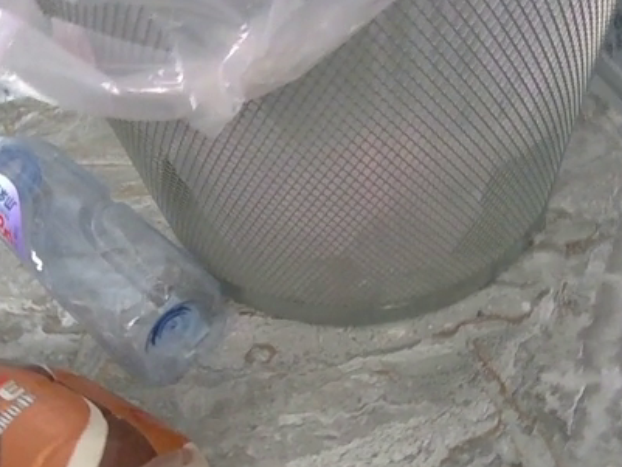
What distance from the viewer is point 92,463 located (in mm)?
186

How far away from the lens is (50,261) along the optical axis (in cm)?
27.5

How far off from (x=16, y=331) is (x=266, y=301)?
0.430 feet

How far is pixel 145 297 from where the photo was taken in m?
0.246

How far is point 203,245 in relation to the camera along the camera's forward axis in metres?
0.273

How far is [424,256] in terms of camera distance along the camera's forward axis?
244 mm

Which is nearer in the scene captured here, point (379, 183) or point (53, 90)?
point (53, 90)

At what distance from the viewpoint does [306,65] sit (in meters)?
0.147

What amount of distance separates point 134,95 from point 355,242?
10.2 cm

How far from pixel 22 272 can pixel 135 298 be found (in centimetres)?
12.4

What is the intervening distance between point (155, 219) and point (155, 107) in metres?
0.189

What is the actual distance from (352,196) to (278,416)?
0.107 meters

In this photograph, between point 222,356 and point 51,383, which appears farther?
point 222,356

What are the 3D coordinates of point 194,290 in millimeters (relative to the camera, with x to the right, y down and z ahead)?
(-50, 25, 264)

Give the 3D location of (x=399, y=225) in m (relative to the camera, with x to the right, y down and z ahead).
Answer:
(0.033, -0.003, 0.224)

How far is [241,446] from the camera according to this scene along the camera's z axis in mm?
250

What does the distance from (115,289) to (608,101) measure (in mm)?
297

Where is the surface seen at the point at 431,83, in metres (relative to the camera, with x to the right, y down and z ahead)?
(0.034, -0.042, 0.171)

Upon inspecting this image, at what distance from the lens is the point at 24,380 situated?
222mm

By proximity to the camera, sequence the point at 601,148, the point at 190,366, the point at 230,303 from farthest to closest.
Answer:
the point at 601,148 > the point at 230,303 > the point at 190,366

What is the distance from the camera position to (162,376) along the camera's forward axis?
10.61 inches

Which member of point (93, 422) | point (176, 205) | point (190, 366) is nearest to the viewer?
point (93, 422)
